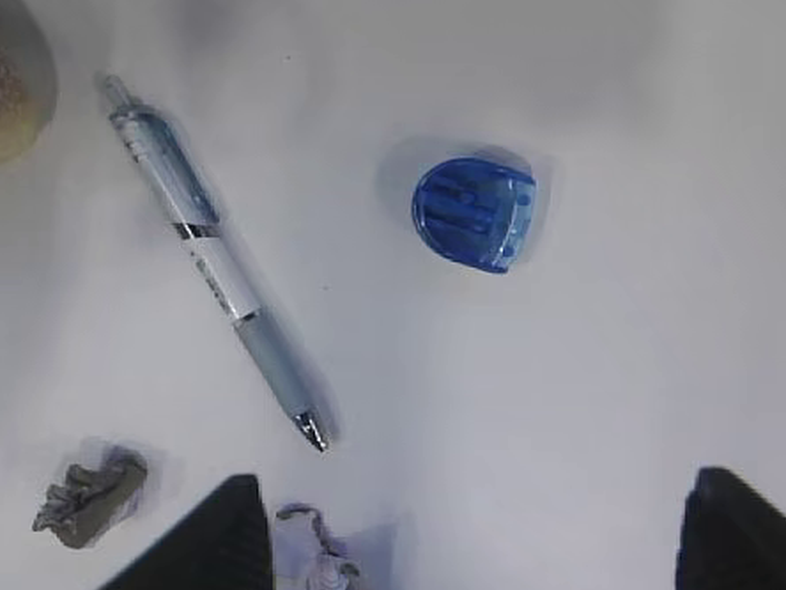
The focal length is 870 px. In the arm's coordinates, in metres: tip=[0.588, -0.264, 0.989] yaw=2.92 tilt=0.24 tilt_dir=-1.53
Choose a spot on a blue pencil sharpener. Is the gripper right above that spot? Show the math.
Blue pencil sharpener: at (471, 204)
Spot straight below the gripper: (492, 278)
Gap right in the picture ≈ -0.007 m
Gap up in the picture ≈ 0.027 m
Picture right, in the arm's axes = (cos(yaw), sin(yaw)) = (cos(2.92), sin(2.92)) = (-0.976, 0.220)
Picture up, in the arm's axes = (-sin(yaw), cos(yaw)) = (-0.220, -0.976)
Move = gap right × picture right + gap up × picture up = -0.007 × (-0.976, 0.220) + 0.027 × (-0.220, -0.976) = (0.001, -0.028) m
New position = tip + move = (0.588, -0.264) + (0.001, -0.028) = (0.589, -0.292) m
Distance to move = √(0.001² + (-0.028)²) = 0.028 m
Lined up (within 0.02 m)? 0.028 ≥ 0.02, so no
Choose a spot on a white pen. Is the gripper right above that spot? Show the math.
White pen: at (142, 126)
Spot straight below the gripper: (492, 278)
Gap right in the picture ≈ -0.122 m
Gap up in the picture ≈ 0.053 m
Picture right, in the arm's axes = (cos(yaw), sin(yaw)) = (cos(2.92), sin(2.92)) = (-0.976, 0.220)
Picture up, in the arm's axes = (-sin(yaw), cos(yaw)) = (-0.220, -0.976)
Move = gap right × picture right + gap up × picture up = -0.122 × (-0.976, 0.220) + 0.053 × (-0.220, -0.976) = (0.107, -0.079) m
New position = tip + move = (0.588, -0.264) + (0.107, -0.079) = (0.695, -0.343) m
Distance to move = √(0.107² + (-0.079)²) = 0.133 m
Lined up (within 0.02 m)? 0.133 ≥ 0.02, so no
